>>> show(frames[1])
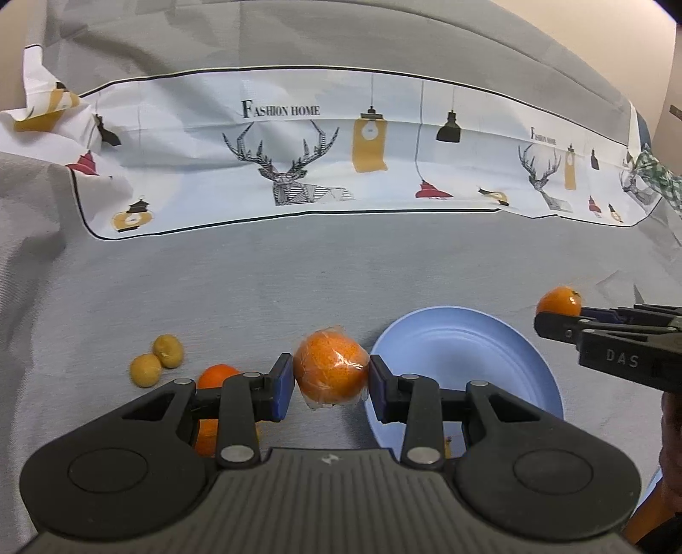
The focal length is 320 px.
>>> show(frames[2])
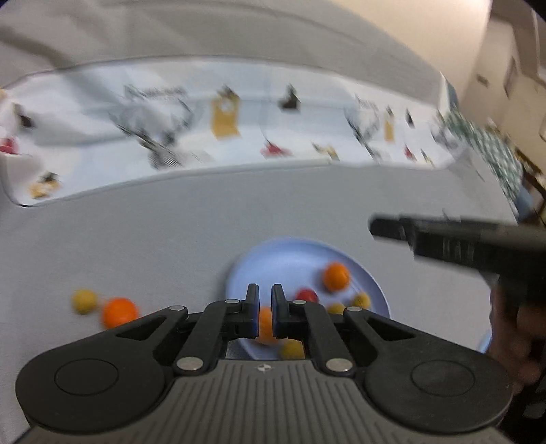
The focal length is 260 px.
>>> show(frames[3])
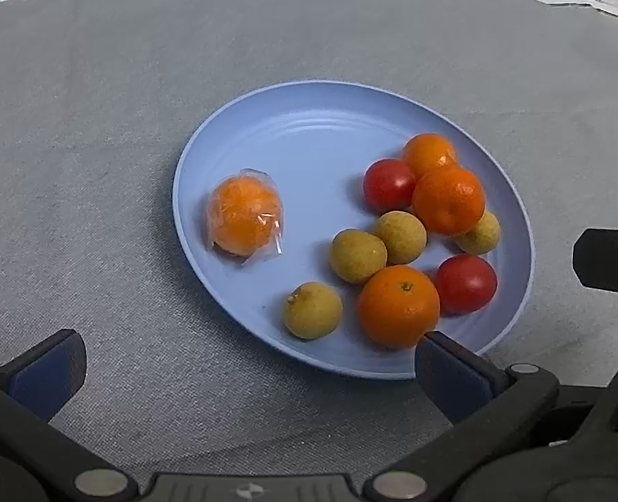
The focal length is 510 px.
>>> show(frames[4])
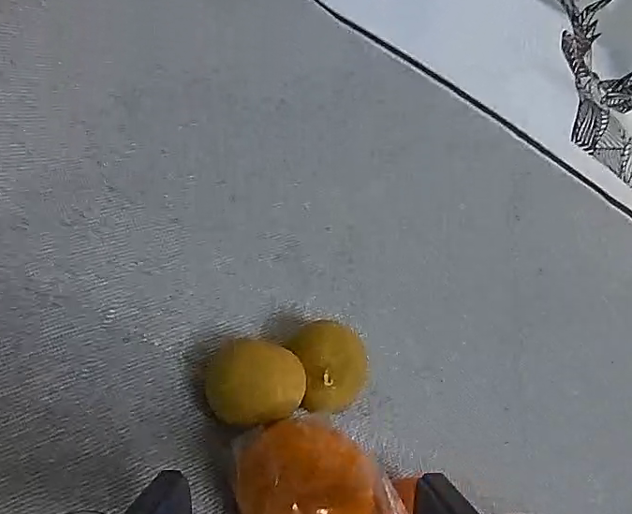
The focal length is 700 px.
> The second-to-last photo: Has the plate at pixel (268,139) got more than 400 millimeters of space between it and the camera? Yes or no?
No.
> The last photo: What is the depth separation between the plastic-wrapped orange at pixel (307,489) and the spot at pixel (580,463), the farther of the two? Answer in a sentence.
With the plastic-wrapped orange at pixel (307,489) set to zero depth, the spot at pixel (580,463) sits at 112 millimeters.
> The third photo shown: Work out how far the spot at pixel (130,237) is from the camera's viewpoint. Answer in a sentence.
Seen from the camera, the spot at pixel (130,237) lies at a depth of 254 millimeters.
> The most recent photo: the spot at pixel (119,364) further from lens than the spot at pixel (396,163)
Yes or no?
No.
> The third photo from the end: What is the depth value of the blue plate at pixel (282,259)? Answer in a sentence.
The z-distance from the camera to the blue plate at pixel (282,259) is 330 millimeters.
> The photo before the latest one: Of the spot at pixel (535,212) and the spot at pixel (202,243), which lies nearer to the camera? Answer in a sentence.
Checking the spot at pixel (535,212) against the spot at pixel (202,243), the one with less depth is the spot at pixel (202,243).
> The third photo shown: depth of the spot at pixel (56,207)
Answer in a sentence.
The spot at pixel (56,207) appears at a camera distance of 254 millimeters.
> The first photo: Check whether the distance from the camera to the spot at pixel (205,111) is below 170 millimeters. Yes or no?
No.
